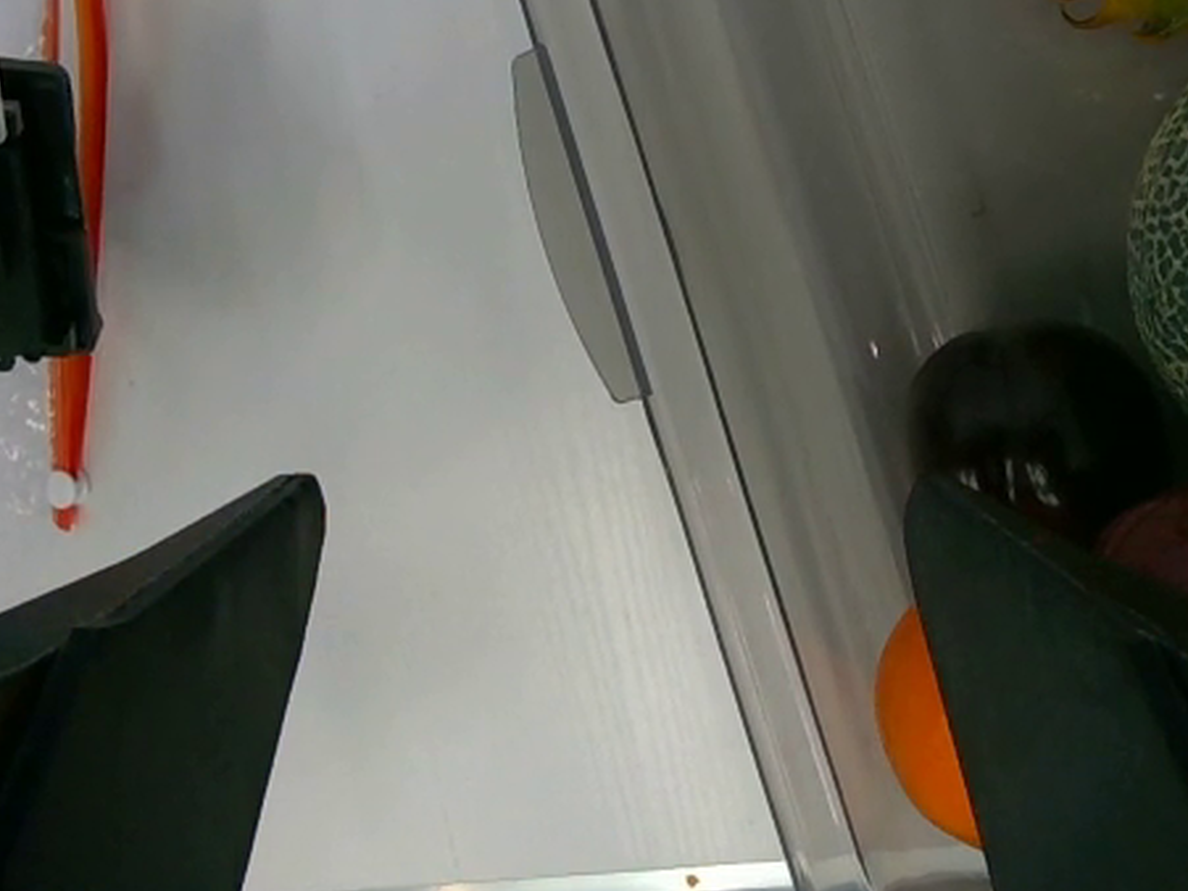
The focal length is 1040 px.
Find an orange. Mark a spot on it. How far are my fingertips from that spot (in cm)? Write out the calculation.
Where the fingertips would meet: at (609, 502), depth: about 14.9 cm
Orange: at (912, 718), depth: about 25.1 cm
Ahead = object depth - fingertip depth = 25.1 - 14.9 = 10.2 cm
Right of the fingertips: about 7.3 cm
Down from the fingertips: about 6.6 cm
Distance = sqrt(ahead^2 + right^2 + down^2) = sqrt(10.2^2 + 7.3^2 + 6.6^2) = 14.2 cm
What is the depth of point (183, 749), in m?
0.103
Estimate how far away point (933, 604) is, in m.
0.139
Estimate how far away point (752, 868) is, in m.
0.337
